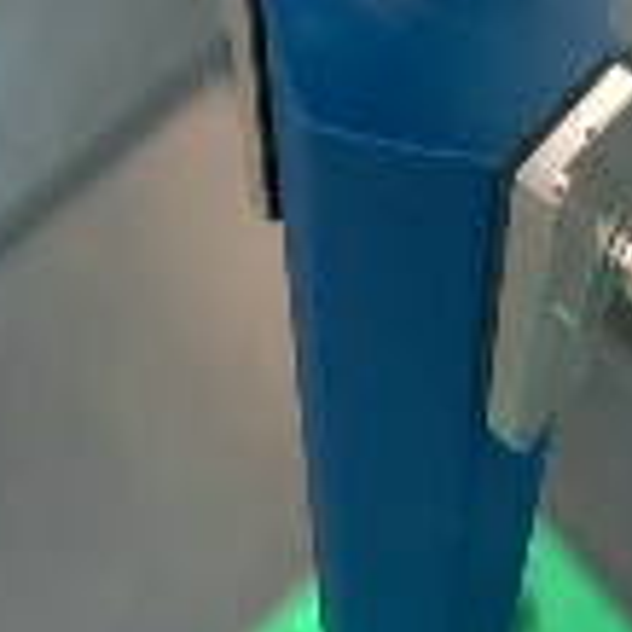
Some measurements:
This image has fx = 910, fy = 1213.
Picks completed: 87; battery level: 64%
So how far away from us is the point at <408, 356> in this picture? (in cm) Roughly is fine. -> 13
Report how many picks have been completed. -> 87 picks
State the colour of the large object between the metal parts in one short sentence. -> It is dark blue.
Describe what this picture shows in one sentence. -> A blue, box-like object stands over something bright green, with metal gripper parts on either side of it and a grey surface behind.
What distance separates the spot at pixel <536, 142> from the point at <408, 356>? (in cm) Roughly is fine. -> 3
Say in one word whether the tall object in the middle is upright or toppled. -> Upright
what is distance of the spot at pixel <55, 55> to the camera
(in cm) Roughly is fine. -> 54
